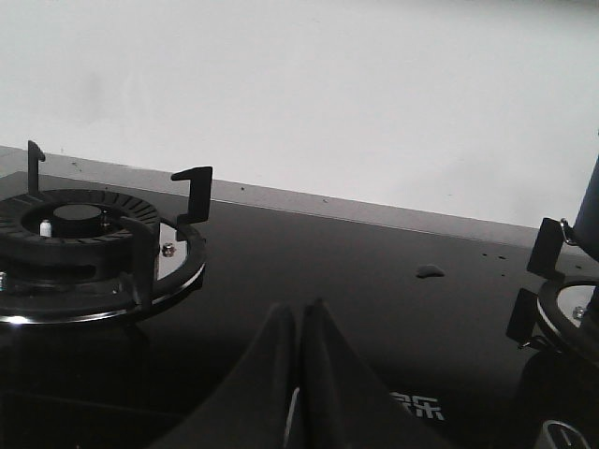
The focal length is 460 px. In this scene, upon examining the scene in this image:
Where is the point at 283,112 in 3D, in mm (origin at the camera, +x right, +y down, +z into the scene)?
(-20, -111, 550)

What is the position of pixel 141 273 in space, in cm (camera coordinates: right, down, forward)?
(-9.0, 3.8, 26.4)

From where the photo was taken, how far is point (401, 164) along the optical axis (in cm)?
56.7

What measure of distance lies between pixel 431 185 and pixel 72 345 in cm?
44.4

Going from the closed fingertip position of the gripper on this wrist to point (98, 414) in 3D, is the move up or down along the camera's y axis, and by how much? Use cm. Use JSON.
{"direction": "down", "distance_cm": 6.0}

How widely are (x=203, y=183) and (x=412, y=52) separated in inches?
11.72

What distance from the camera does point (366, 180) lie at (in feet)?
1.88

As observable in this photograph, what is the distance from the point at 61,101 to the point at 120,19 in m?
0.12

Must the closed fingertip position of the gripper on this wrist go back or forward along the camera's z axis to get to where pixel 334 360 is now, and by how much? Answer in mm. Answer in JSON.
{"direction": "back", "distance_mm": 31}

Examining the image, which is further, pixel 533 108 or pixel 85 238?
pixel 533 108

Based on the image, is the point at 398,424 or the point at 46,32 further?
the point at 46,32

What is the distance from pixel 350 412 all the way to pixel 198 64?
0.52 m

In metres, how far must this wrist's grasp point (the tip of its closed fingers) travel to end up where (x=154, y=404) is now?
0.14

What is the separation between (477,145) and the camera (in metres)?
0.56

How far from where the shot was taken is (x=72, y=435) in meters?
0.20

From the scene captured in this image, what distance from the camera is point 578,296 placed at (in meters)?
0.37

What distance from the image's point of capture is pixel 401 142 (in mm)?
559

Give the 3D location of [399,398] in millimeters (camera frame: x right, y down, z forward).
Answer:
(52, 100, 243)

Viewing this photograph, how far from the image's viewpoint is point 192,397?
22.5 centimetres

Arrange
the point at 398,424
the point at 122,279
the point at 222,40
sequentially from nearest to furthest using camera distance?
the point at 398,424
the point at 122,279
the point at 222,40

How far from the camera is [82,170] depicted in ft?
1.75

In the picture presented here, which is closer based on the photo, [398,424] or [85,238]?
[398,424]

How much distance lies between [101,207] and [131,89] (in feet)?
0.79

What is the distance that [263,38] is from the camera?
525 millimetres

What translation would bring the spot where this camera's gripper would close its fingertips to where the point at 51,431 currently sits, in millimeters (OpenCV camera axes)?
(-105, 62, 80)

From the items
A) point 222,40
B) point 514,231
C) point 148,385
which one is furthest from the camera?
point 514,231

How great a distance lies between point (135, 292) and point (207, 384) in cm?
7.3
